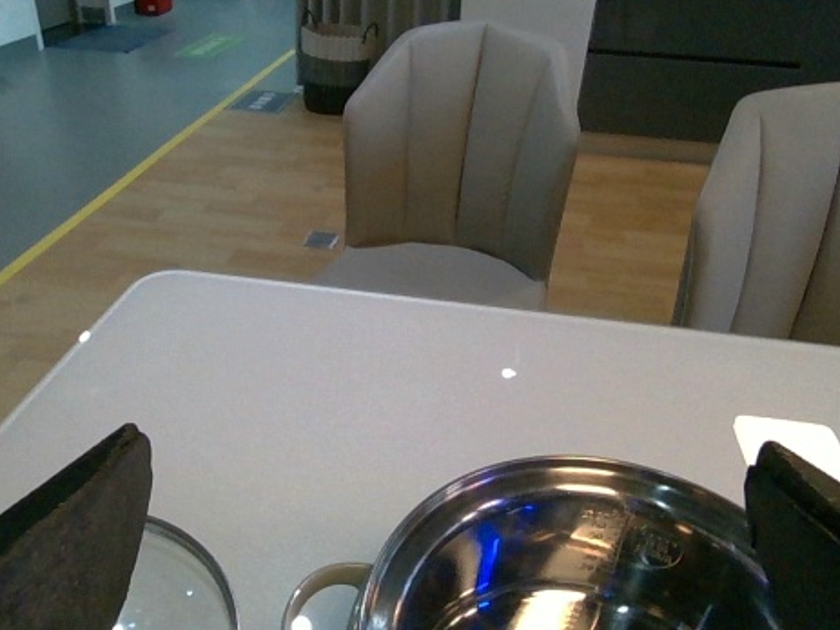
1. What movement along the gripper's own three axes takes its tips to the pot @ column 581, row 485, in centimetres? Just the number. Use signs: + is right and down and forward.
[9.9, 20.8, 21.0]
